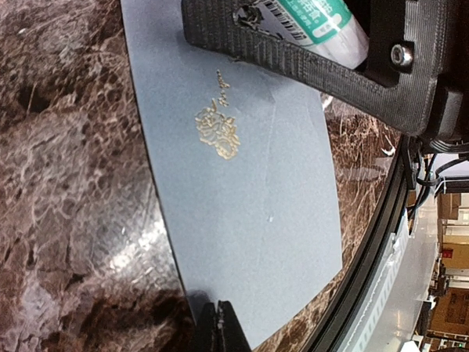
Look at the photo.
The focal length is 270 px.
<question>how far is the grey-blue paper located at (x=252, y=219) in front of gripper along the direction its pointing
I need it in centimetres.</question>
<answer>About 3.0 cm, forward only.</answer>
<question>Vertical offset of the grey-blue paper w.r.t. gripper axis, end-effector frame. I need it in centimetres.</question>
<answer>Looks like 2.3 cm up.</answer>
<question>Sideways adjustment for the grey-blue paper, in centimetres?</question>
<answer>I'd say 1.4 cm to the right.</answer>
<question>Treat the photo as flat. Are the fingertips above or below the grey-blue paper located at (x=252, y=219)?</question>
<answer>The fingertips appear below the grey-blue paper located at (x=252, y=219) in the photo.</answer>
